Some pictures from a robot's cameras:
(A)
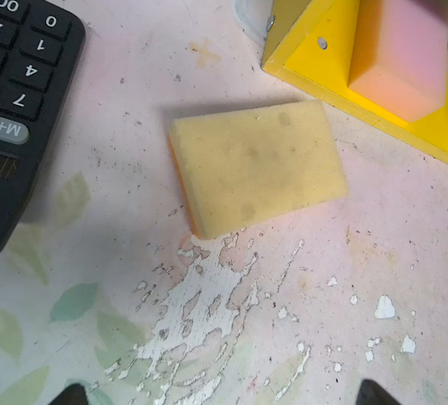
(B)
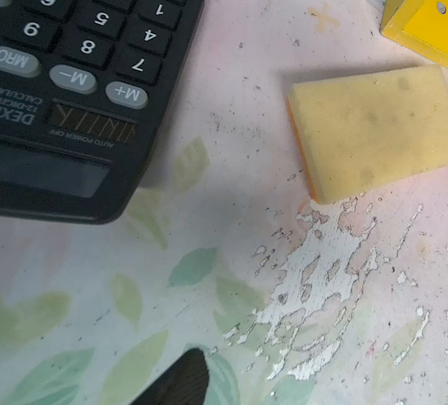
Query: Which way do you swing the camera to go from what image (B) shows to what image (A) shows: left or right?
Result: right
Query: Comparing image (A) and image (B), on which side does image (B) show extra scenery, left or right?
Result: left
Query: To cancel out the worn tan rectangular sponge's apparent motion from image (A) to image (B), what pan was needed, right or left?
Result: right
